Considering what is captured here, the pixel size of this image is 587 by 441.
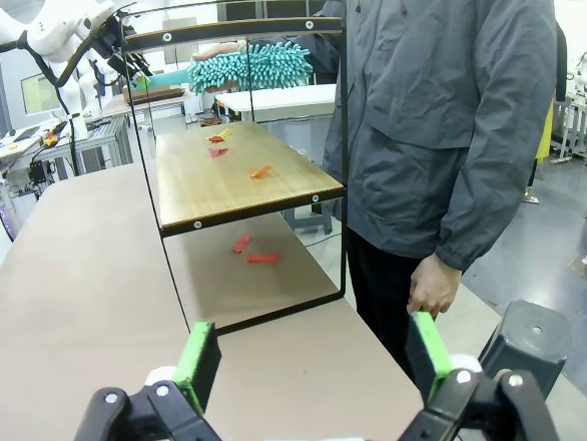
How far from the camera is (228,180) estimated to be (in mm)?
433

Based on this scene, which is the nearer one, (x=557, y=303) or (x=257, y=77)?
(x=257, y=77)

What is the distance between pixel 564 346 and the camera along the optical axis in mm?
801

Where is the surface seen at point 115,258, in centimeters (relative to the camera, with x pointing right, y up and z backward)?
(-31.7, -6.7, -58.7)

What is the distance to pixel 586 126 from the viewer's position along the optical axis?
310.6 centimetres

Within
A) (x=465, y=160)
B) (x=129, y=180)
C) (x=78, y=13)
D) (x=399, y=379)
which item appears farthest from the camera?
(x=129, y=180)

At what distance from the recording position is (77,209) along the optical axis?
2.557ft

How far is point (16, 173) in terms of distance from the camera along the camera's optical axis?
6.598ft

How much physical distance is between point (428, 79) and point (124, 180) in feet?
2.656

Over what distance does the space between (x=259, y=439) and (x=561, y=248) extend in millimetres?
2246

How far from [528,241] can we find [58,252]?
2.309 meters

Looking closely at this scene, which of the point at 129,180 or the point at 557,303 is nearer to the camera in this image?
the point at 129,180

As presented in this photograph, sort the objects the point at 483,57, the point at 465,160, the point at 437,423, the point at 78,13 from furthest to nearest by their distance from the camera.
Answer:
the point at 78,13 → the point at 465,160 → the point at 483,57 → the point at 437,423

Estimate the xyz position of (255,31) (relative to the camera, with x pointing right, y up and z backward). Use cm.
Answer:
(-3.4, 16.8, -28.9)

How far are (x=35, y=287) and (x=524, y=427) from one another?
2.232 ft

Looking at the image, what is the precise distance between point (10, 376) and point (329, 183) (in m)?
0.490

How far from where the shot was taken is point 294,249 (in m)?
0.593

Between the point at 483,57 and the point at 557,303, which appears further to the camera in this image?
the point at 557,303

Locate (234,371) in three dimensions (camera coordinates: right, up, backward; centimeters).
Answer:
(-6.6, -16.8, -37.5)

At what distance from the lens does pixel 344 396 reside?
340 mm

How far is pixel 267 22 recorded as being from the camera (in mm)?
292

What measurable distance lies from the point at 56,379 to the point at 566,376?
1593 millimetres

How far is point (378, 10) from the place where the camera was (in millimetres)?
515
